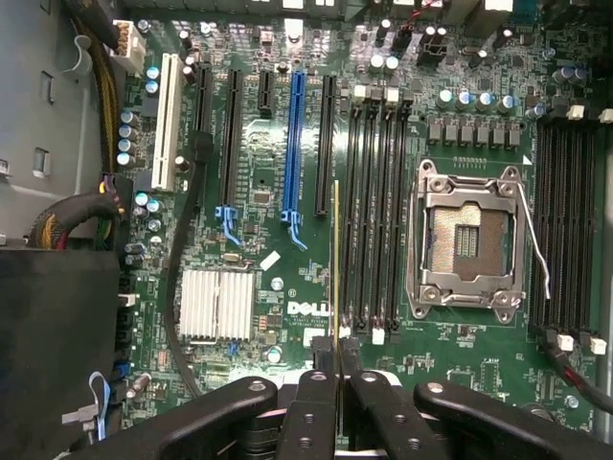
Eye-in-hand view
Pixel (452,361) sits 24 cm from the camera.
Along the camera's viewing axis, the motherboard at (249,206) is 25 cm out.
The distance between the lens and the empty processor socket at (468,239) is 24 cm.
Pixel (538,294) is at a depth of 24 cm.
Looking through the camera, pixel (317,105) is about 25 cm away.
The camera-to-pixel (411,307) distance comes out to 24 cm.
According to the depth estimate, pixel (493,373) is 24 cm from the camera.
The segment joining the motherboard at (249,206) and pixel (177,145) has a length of 6 cm.
